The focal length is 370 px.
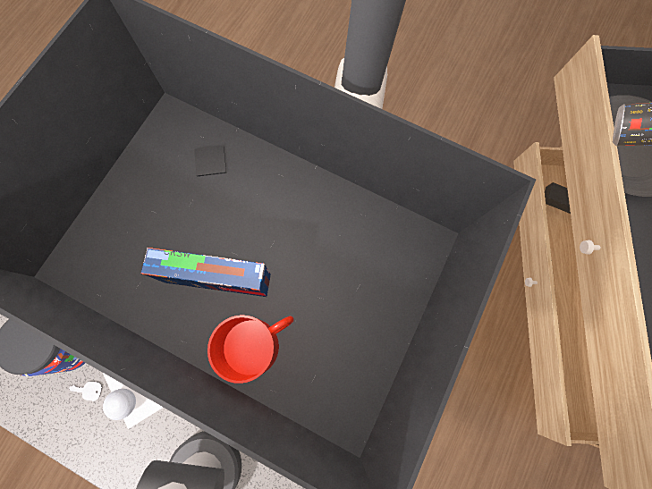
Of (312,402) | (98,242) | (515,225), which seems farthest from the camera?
(98,242)

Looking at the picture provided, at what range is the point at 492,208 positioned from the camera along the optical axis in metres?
0.53

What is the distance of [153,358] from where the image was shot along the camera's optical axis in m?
0.50

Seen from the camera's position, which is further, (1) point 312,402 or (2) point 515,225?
(1) point 312,402

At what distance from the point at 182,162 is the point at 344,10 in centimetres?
132.5

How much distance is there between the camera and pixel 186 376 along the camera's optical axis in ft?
1.61

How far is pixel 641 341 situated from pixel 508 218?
0.40 meters

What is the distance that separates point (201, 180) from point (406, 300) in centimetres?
40.6

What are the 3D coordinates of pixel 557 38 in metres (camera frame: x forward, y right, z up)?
(1.616, 0.980, 0.870)

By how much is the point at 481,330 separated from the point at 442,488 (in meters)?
0.52

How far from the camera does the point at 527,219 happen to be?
3.940ft

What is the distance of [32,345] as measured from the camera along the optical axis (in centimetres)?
48.2

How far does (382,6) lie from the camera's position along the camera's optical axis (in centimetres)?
35.9

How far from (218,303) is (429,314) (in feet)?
1.09

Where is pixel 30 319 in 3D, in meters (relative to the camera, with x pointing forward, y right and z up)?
(0.391, -0.315, -0.080)

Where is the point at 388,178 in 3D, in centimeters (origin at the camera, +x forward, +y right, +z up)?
(58.6, 9.7, 10.3)

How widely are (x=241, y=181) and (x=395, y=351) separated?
387 mm

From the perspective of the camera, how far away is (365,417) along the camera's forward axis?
0.57 metres

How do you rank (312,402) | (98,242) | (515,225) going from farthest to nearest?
(98,242), (312,402), (515,225)

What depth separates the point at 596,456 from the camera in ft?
3.98

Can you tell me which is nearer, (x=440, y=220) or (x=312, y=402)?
(x=312, y=402)

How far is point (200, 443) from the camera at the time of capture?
1.704 feet
